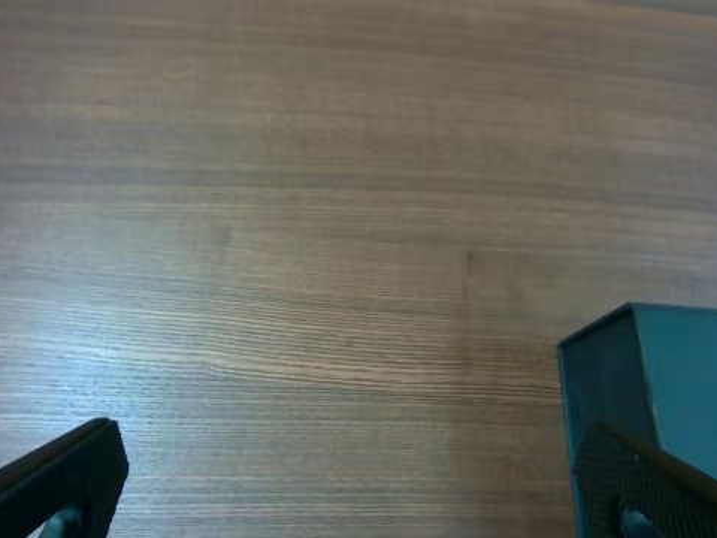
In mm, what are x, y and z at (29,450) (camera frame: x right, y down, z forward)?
(-182, 100, 263)

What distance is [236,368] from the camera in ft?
0.960

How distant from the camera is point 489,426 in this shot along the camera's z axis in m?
0.293

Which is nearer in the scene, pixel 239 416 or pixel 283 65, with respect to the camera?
pixel 239 416

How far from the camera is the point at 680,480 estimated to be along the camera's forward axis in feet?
0.223

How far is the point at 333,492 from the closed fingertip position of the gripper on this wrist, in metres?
0.197

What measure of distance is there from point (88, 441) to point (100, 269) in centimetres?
25.8

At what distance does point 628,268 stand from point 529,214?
7.9 centimetres

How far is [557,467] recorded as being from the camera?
0.942 ft

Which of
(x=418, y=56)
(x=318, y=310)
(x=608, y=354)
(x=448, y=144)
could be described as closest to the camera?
(x=608, y=354)

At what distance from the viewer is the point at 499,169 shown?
372mm

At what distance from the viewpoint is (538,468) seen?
28.6cm

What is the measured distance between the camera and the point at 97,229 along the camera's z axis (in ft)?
1.052

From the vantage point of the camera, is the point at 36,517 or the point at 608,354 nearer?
the point at 36,517

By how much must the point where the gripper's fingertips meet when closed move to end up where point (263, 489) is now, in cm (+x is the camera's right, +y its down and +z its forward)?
(-5.1, 8.8, 17.2)

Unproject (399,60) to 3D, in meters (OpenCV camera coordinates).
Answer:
(0.035, -0.176, 0.409)

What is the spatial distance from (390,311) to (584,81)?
279 millimetres

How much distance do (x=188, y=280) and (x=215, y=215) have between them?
0.163 ft

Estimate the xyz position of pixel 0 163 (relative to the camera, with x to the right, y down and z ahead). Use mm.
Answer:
(-251, -74, 334)

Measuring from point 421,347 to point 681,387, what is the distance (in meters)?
0.139

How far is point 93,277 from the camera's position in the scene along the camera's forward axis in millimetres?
307

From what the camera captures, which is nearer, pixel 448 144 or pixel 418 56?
pixel 448 144

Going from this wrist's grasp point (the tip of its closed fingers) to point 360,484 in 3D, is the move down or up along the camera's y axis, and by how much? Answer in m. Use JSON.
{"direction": "down", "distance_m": 0.088}

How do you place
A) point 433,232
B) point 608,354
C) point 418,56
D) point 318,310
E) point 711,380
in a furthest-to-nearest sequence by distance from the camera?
point 418,56, point 433,232, point 318,310, point 608,354, point 711,380

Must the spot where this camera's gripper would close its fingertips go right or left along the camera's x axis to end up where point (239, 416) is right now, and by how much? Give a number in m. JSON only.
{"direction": "left", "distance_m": 0.068}

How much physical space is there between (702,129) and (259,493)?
1.469ft

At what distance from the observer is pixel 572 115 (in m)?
0.402
